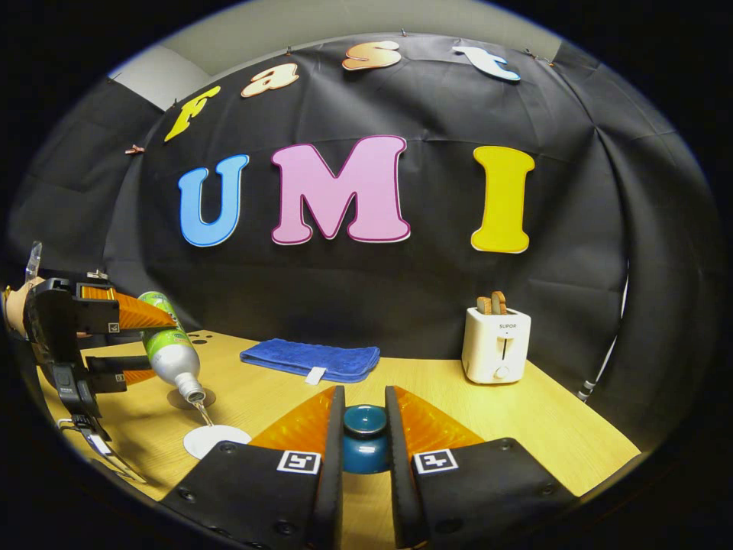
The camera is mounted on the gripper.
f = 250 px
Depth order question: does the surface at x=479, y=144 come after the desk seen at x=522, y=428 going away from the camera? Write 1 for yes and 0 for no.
1
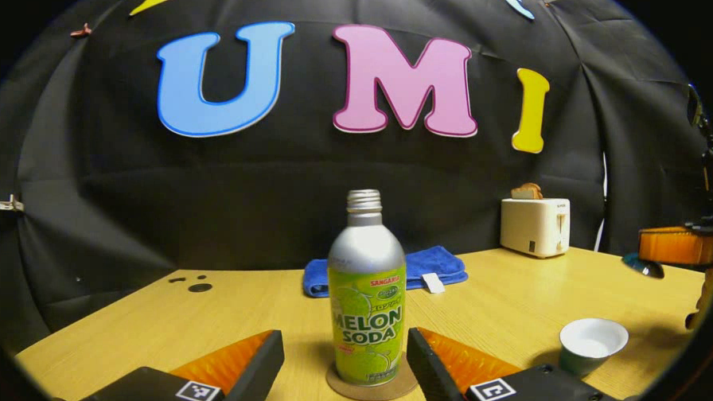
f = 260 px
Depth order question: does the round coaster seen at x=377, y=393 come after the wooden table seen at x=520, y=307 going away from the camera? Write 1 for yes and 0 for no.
0
